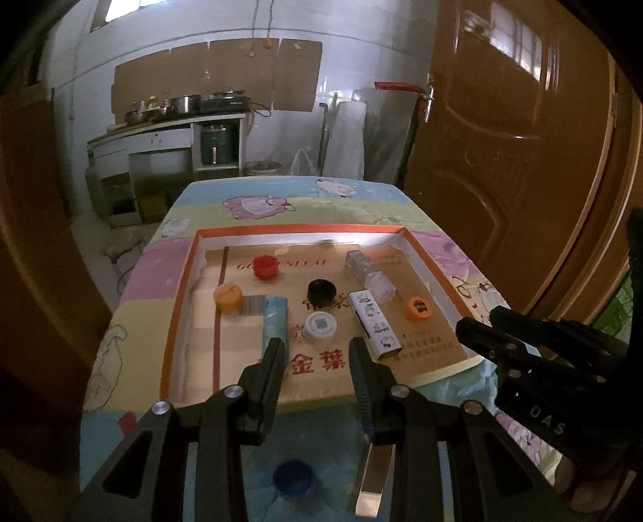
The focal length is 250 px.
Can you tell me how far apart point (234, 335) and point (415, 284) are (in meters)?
0.22

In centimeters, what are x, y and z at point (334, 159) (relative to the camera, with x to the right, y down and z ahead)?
(9.0, -71.9, 133.9)

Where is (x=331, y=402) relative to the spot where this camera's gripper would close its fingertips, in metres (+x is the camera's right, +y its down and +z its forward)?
(0.009, 0.055, 0.035)

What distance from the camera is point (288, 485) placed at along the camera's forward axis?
0.12m

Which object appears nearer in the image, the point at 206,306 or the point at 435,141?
the point at 206,306

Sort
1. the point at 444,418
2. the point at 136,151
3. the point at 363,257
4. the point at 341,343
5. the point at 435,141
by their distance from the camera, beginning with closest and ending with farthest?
the point at 444,418 < the point at 341,343 < the point at 363,257 < the point at 435,141 < the point at 136,151

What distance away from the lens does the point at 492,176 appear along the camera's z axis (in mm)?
543

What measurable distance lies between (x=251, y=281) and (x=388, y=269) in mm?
174

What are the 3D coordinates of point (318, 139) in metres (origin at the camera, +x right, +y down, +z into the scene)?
(-0.003, -1.149, 1.782)

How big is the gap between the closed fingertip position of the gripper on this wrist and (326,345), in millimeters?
94

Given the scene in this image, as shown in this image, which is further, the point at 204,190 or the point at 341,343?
the point at 204,190

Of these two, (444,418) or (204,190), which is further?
(204,190)

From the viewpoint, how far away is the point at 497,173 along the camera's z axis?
1.709ft

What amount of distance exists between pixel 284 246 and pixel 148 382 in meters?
0.23

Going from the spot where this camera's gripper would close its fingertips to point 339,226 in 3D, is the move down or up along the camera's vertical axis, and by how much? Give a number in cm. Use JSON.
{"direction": "up", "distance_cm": 10.8}

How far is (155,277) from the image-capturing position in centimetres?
25.6

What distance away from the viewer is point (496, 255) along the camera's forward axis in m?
0.56

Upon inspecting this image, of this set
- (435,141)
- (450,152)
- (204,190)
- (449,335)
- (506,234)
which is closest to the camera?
(449,335)

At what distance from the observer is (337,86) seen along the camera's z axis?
5.041ft

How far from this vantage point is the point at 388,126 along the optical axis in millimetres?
1274

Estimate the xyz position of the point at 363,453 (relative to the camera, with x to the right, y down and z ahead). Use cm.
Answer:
(3.3, 13.0, 15.0)

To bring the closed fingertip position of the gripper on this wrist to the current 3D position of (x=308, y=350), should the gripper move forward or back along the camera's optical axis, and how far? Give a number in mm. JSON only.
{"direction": "forward", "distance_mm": 84}

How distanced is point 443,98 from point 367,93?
1.05m

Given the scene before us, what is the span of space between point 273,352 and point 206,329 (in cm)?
13.9

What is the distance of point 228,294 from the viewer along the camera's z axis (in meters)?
0.23

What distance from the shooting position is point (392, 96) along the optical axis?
1115 millimetres

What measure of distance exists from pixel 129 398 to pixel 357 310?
0.765 feet
